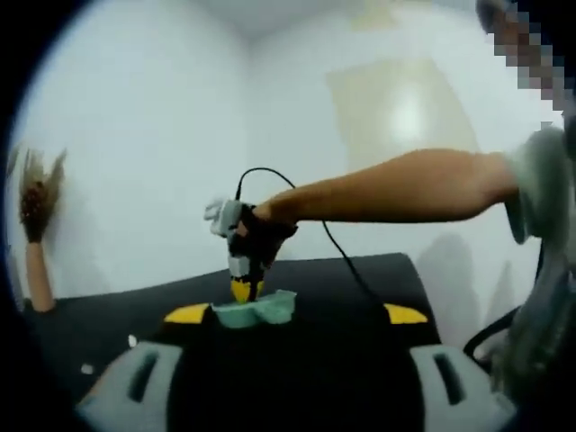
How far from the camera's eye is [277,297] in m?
0.280

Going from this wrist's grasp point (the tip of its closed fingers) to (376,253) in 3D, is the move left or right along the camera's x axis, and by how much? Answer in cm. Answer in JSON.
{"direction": "right", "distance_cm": 31.2}

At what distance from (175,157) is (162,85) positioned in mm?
352

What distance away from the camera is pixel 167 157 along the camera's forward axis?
0.542m

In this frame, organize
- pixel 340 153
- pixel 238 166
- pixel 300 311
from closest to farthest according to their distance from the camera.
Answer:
pixel 300 311, pixel 340 153, pixel 238 166

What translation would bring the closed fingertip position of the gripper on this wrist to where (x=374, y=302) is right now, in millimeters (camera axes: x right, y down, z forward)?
(125, 82, 134)

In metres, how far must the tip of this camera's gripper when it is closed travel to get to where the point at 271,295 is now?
0.204

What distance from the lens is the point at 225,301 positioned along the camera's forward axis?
33.3cm

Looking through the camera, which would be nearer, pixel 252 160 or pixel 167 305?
pixel 167 305

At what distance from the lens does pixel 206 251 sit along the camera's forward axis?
0.666m

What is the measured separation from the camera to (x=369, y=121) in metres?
0.674

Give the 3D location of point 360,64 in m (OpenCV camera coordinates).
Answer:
(0.312, -0.754, 0.657)

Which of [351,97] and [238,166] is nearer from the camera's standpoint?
[351,97]

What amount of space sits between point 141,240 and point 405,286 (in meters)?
0.699

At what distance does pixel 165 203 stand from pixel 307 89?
0.821 meters

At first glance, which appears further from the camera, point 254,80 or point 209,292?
point 254,80

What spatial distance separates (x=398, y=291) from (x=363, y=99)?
2.523 ft

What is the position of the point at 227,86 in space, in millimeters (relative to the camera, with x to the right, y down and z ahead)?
(-390, -738, 821)

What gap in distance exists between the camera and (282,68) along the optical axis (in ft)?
2.785

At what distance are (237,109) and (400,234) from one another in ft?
3.347

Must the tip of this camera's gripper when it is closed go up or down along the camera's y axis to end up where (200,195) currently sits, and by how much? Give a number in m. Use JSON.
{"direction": "up", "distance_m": 0.139}

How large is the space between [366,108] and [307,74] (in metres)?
0.394

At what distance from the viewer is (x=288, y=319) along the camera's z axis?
171 mm

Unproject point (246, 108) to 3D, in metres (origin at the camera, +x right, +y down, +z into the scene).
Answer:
(-0.298, -0.647, 0.953)

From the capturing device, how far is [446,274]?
54.9 centimetres

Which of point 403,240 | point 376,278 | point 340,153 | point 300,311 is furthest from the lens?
point 340,153

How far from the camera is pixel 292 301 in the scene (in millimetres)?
273
